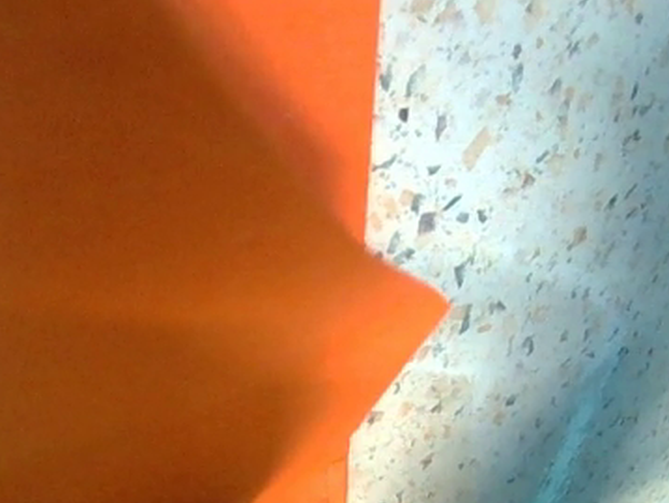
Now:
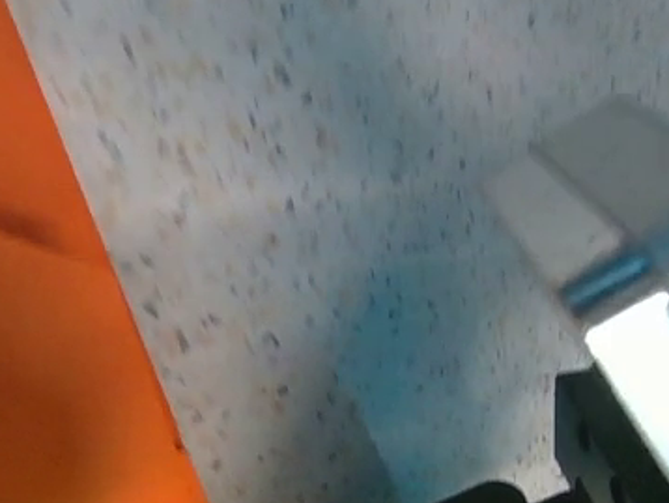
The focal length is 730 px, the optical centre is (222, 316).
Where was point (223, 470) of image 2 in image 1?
[429, 469]
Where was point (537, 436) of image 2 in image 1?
out of view
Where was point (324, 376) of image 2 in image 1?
[545, 397]
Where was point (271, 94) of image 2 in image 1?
[663, 66]
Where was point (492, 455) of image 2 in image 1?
out of view
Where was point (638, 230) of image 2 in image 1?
out of view
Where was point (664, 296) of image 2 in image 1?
out of view
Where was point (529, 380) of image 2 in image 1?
out of view
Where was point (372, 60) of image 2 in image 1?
out of view
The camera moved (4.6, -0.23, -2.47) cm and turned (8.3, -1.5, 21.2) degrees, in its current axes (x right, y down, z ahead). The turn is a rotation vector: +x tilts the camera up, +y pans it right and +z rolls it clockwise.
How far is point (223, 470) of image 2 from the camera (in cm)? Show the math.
Same point in image 1: (429, 469)
Lens distortion: small
Without the rotation = (429, 469) rotated by (-8.3, 1.5, -21.2) degrees = (520, 489)
Disparity in x = 520 - 223 = 297 px
Pixels from centre = 520 - 222 = 298 px
Depth = (focal length * move right - pixels from centre * move ahead) / disparity = (730 * 4.6 - 298 * (-2.47)) / 297 = (3358 - (-736.06)) / 297 = 4094.06 / 297 = 13.8 cm
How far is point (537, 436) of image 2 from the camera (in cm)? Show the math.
Same point in image 1: out of view, so can't triangulate
Depth by eye: about 21.6 cm
